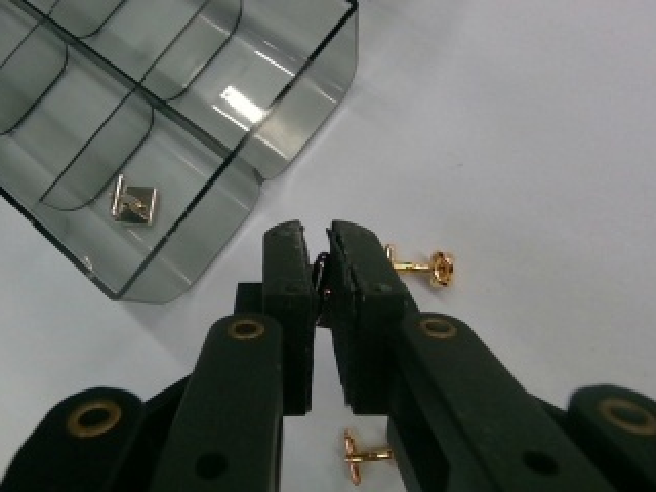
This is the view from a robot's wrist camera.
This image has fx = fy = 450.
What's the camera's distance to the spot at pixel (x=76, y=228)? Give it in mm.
around 182 millimeters
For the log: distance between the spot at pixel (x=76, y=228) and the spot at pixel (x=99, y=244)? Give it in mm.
around 13 millimeters
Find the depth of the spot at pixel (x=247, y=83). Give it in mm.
around 189 millimeters
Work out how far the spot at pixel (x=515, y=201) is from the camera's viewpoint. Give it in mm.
around 171 millimeters
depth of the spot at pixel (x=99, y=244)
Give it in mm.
around 180 millimeters
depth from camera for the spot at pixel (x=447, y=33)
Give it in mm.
around 188 millimeters
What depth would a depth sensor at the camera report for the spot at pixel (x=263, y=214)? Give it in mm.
around 179 millimeters
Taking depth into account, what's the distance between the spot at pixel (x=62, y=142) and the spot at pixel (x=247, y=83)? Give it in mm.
around 88 millimeters
